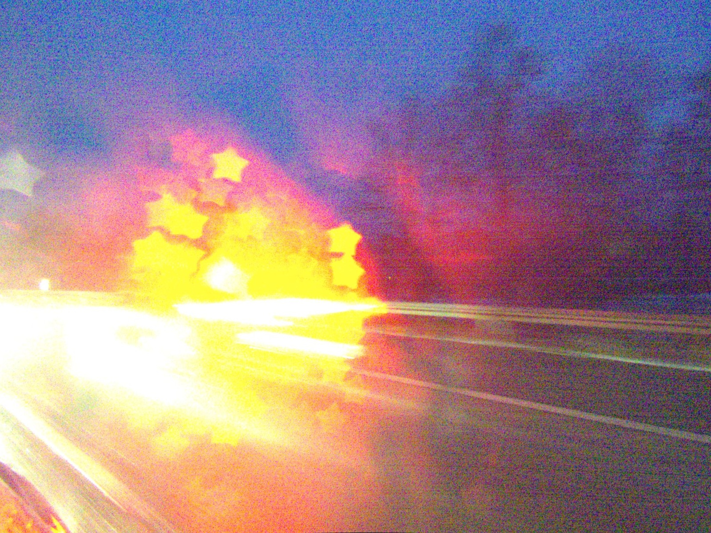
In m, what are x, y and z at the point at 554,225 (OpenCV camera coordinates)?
(10.82, -2.15, 23.69)

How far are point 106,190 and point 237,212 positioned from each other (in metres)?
62.9

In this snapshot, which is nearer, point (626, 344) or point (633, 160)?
point (626, 344)

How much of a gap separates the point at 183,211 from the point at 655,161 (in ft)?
181

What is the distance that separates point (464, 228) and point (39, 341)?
70.7 feet

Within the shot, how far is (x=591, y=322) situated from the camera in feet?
26.2

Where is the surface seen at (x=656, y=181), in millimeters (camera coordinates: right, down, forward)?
(23104, -6336, 33220)

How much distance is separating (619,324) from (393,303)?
19.3 ft

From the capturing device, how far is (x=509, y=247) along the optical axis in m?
26.4

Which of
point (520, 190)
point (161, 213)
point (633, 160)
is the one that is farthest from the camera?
point (161, 213)

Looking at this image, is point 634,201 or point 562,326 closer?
point 562,326

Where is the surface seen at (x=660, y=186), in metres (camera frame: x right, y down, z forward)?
(26.25, -6.70, 37.29)

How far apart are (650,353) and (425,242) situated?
23643 millimetres

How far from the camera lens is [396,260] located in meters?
34.6

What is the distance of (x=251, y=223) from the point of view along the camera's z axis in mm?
65961

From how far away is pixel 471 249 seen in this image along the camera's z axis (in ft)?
87.9

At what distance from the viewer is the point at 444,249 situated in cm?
2745

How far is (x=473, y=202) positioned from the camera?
81.4 ft

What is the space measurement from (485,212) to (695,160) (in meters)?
21.6

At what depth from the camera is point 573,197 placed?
2295cm

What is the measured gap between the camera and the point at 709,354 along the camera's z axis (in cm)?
698

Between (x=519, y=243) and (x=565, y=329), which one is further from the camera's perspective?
(x=519, y=243)

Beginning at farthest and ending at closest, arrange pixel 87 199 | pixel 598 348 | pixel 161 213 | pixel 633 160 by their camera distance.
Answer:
pixel 161 213, pixel 633 160, pixel 598 348, pixel 87 199
